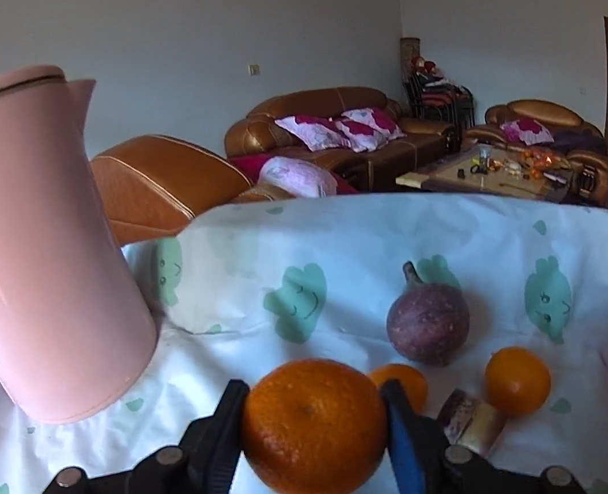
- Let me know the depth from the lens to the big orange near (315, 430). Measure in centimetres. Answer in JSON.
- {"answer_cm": 8.5}
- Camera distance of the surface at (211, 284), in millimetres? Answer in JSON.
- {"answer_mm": 260}
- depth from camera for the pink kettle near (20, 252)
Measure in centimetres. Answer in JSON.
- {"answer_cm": 14.5}
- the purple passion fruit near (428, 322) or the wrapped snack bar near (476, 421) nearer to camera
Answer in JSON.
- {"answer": "wrapped snack bar"}
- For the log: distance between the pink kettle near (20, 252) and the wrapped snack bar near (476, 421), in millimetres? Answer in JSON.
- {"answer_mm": 242}
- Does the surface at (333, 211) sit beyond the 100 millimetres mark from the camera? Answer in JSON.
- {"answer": true}
